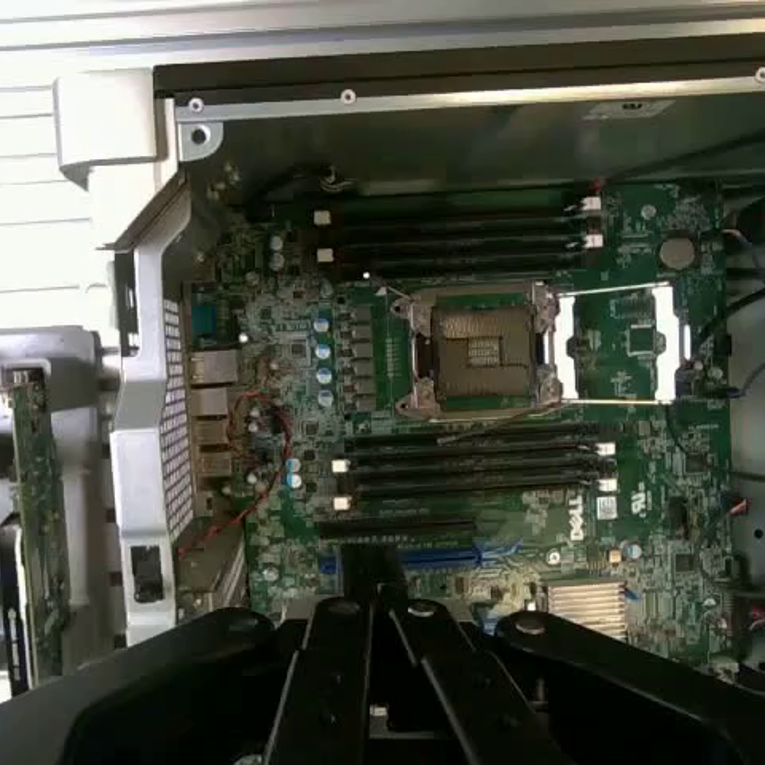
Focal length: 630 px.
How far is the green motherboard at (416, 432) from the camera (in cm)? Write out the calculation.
Physical span: about 30.4 cm
Edges: (200, 439), (729, 423)
Span in the image = sqrt((729 - 200)^2 + (439 - 423)^2) = 529 px
Depth = focal length * physical span / span in the image = 630 * 30.4 / 529 = 36.2 cm
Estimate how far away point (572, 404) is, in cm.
35.8
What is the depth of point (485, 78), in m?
0.20
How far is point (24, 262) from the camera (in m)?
0.37
